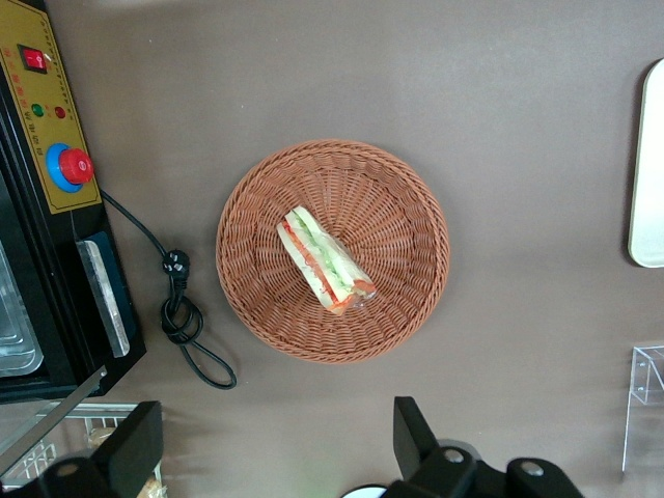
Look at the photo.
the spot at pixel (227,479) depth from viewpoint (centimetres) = 67.2
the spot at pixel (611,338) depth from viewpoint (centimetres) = 57.7
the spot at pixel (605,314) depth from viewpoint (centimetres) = 56.8
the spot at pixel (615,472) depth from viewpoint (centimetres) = 63.3
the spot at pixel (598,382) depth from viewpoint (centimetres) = 59.6
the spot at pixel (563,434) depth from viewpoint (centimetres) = 62.1
